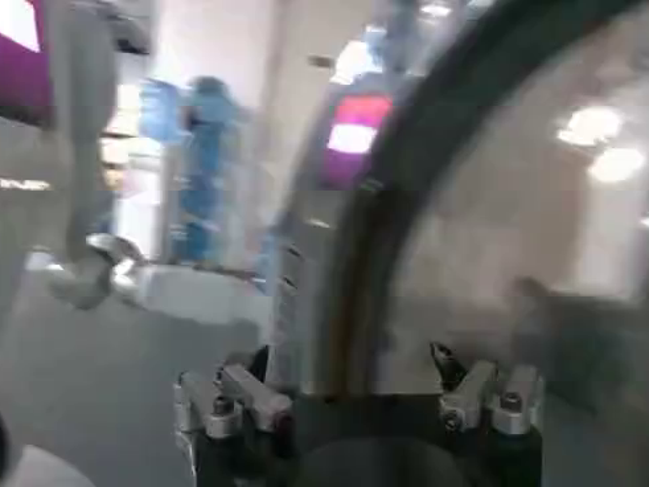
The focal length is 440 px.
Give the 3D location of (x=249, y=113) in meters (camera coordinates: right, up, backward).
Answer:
(-0.463, 0.799, -2.717)

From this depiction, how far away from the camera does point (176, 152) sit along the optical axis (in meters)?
2.63

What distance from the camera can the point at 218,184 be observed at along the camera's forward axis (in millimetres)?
2703

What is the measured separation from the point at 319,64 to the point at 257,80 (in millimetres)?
398

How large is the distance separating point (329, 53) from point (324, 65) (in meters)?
0.08

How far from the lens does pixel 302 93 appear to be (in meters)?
2.75

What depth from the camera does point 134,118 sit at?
258.3 centimetres

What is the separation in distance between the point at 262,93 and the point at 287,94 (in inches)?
6.07

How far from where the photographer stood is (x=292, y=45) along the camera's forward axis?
106.49 inches

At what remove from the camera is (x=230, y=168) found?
106.62 inches

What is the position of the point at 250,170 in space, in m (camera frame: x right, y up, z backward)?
(-0.460, 0.455, -2.747)

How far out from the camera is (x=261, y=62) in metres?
2.70

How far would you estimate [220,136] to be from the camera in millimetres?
2678

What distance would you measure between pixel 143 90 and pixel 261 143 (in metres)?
0.73

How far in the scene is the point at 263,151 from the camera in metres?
2.75

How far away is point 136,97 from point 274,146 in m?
0.84

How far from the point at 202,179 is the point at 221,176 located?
4.37 inches

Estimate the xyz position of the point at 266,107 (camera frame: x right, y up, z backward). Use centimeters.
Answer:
(-35.9, 83.6, -273.1)
